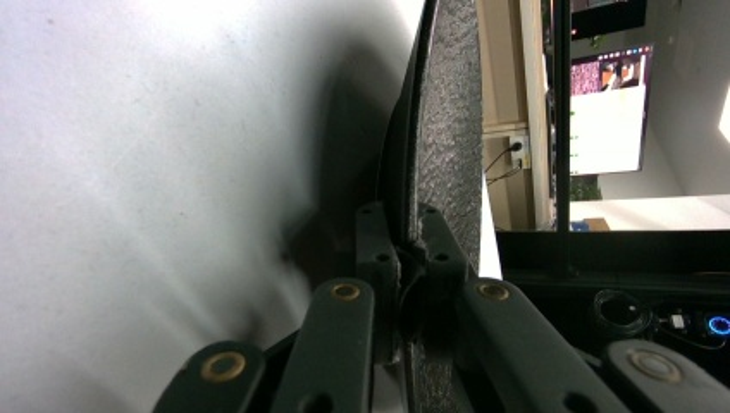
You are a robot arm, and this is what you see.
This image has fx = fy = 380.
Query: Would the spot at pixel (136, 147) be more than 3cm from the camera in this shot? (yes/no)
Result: yes
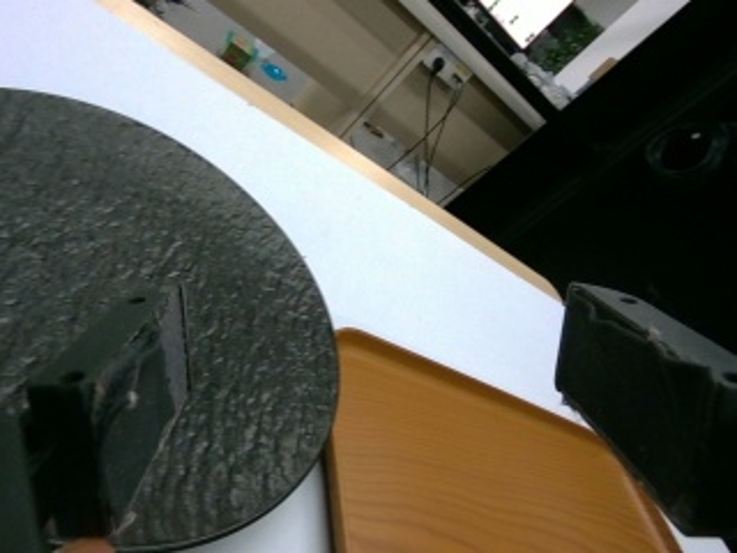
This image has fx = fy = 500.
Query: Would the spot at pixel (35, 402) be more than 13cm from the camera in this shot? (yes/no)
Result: no
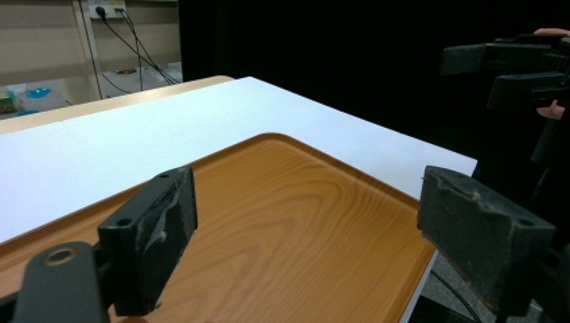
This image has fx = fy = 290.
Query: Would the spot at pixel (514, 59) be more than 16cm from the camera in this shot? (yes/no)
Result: yes
